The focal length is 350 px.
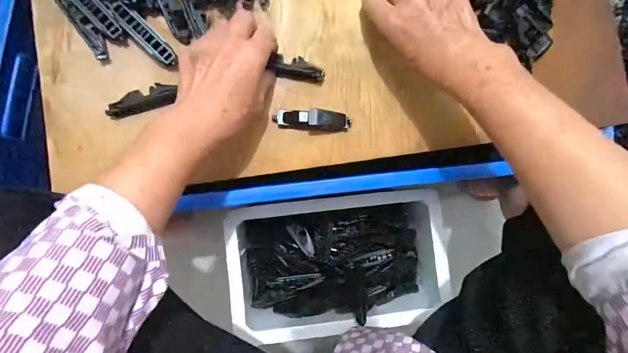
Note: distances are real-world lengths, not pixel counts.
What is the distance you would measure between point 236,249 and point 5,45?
0.352 meters

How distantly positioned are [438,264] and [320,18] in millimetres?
359

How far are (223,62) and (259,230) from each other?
269mm

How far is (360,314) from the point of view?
1.637 feet

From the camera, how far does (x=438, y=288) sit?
1.639 feet

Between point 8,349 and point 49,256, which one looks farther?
point 49,256

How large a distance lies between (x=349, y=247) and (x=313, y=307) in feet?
0.324

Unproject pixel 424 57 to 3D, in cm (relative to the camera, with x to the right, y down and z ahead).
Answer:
(9.7, -10.5, 31.3)

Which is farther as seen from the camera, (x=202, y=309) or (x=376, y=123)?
(x=202, y=309)

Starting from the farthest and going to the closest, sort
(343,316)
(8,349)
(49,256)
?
(343,316) → (49,256) → (8,349)

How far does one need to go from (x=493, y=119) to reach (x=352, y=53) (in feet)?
0.578

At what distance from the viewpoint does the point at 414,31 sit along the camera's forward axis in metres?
0.318

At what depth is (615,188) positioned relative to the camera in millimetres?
235

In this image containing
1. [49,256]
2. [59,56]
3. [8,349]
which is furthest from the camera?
[59,56]

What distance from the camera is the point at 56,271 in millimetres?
207

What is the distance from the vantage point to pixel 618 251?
22.4cm

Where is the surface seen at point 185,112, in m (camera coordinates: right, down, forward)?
(-0.107, -0.053, 0.294)

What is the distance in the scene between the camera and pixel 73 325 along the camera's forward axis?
0.203 m

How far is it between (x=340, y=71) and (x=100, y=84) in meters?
0.259

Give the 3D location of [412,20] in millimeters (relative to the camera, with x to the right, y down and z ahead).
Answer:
(89, -141, 319)

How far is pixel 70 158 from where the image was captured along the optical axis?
0.367 metres

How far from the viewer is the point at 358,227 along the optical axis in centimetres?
52.9

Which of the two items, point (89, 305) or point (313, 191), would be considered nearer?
point (89, 305)
